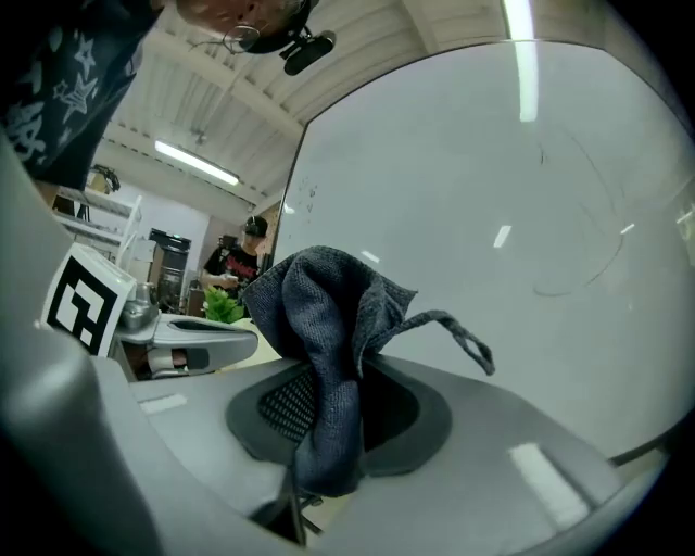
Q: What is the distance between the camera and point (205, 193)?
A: 1968 millimetres
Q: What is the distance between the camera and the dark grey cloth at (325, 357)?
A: 83 millimetres
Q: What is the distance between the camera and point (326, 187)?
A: 313 millimetres
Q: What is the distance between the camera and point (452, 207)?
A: 164 millimetres
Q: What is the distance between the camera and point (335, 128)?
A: 347 millimetres
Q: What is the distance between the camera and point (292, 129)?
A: 1257 millimetres
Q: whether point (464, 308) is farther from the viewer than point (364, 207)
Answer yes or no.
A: No
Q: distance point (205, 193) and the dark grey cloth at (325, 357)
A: 3162 millimetres
